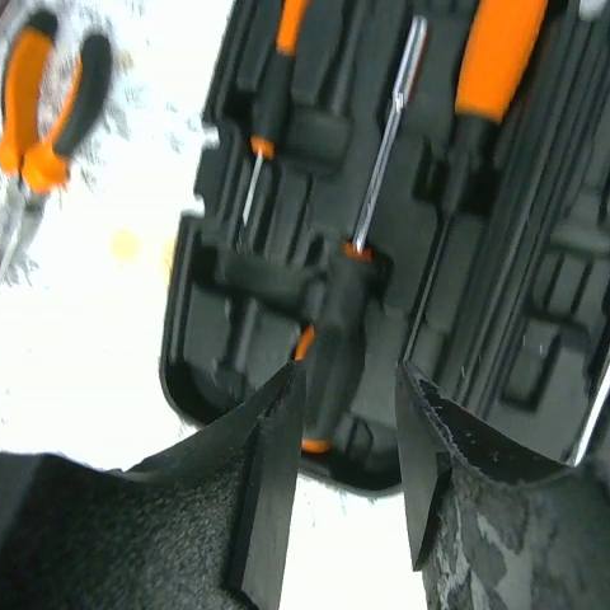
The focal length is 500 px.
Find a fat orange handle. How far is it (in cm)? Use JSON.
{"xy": [506, 26], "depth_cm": 19.4}
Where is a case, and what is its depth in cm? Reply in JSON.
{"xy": [512, 337], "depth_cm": 21.6}
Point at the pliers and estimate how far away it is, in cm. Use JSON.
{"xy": [34, 162], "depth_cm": 27.2}
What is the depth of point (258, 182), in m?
0.237
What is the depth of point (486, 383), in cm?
21.8
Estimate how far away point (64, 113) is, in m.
0.266
